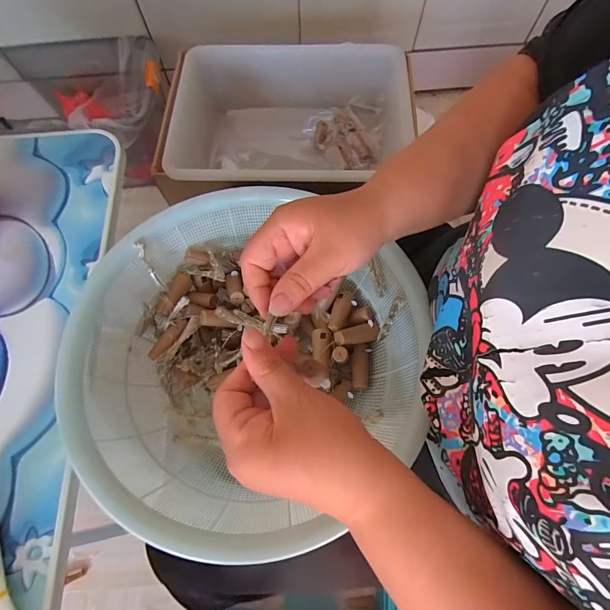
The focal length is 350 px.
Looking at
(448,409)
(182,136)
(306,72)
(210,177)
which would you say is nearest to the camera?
(448,409)

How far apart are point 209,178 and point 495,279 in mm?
435

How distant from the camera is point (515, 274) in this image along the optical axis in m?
0.192

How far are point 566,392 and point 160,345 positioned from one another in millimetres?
347

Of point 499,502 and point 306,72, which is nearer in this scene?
point 499,502

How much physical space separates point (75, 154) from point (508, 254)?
1.480 ft

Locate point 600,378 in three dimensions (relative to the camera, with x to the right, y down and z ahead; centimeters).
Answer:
(13.1, 3.3, 15.8)

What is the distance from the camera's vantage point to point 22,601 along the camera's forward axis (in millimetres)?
260

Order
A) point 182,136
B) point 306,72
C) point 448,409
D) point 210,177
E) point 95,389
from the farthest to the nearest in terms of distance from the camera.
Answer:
point 182,136
point 306,72
point 210,177
point 95,389
point 448,409

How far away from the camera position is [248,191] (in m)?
0.392

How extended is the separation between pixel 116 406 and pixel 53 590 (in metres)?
0.138

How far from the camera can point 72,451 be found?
275 millimetres

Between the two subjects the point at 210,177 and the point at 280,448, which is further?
the point at 210,177

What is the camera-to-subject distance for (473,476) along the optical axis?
225mm

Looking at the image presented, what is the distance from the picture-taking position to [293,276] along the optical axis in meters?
0.237

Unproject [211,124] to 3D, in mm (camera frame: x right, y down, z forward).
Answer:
(-194, -376, 740)

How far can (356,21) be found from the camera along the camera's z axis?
98.7 cm

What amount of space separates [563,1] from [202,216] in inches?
45.13

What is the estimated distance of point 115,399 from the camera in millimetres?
340

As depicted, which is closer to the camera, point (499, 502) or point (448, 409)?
point (499, 502)

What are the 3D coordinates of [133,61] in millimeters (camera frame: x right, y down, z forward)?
(-443, -630, 918)

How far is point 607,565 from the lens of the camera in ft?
0.438

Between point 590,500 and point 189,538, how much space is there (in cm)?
24.8
